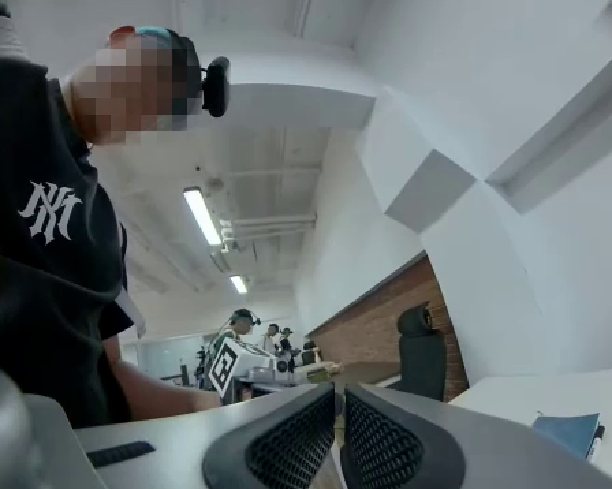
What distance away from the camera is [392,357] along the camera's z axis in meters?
1.506

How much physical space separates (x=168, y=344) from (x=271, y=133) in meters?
4.637

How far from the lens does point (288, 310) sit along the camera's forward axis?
190.78 inches

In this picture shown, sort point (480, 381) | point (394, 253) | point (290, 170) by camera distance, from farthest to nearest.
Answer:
point (290, 170), point (394, 253), point (480, 381)

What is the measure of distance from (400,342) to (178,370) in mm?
4753

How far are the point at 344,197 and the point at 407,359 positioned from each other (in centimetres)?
149.7

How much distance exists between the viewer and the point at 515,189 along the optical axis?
1.832 ft

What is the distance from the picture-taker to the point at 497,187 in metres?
0.593

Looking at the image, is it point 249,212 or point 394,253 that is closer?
point 394,253

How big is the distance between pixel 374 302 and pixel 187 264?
3920 mm

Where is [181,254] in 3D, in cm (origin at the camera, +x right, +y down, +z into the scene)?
(-242.6, 13.3, 382.9)

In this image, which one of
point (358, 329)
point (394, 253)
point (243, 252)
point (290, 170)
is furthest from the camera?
point (243, 252)

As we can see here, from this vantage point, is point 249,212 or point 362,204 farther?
point 249,212

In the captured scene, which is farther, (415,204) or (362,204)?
(362,204)

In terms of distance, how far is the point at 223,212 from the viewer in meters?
2.954

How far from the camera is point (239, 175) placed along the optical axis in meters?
2.449

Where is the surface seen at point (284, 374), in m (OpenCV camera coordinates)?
(-0.035, 0.179, 0.254)

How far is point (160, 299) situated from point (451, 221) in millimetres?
5736

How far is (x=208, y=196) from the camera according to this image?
261.2 centimetres

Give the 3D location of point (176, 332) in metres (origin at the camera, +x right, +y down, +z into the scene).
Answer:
(-3.011, 1.871, 4.168)

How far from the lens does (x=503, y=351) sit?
1.527ft

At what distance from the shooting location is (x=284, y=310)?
482.8cm

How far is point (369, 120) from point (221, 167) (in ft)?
6.161
